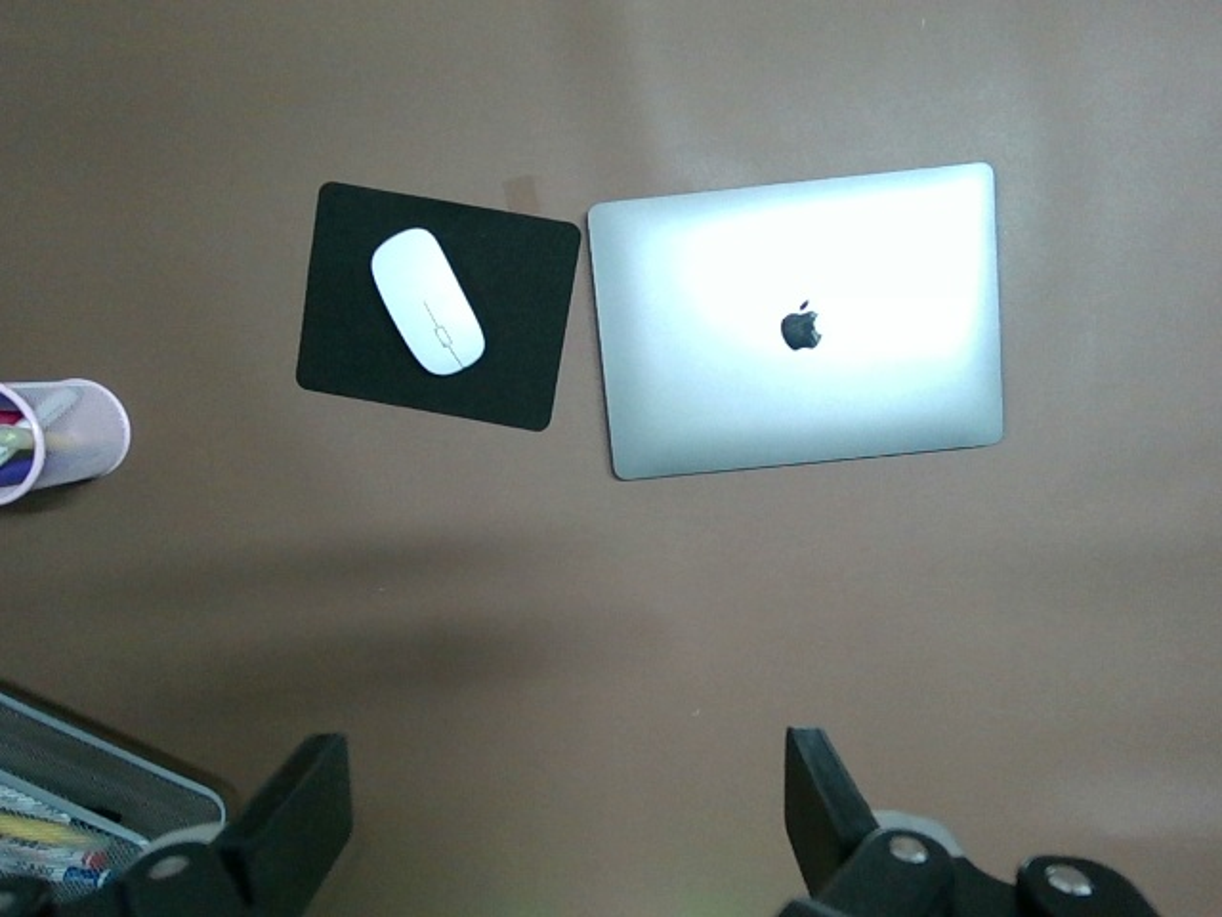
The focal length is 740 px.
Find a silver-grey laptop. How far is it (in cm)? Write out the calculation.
Location: (799, 323)
Endpoints: (599, 342), (997, 303)
Apparent span = sqrt((997 - 599)^2 + (342 - 303)^2) = 400 px
Actual span ≈ 30.2 cm
Distance = focal length * actual span / apparent span = 740 * 30.2 / 400 = 55.9 cm
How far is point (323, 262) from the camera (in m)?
0.578
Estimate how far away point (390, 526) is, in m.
0.604
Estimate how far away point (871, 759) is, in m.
0.611
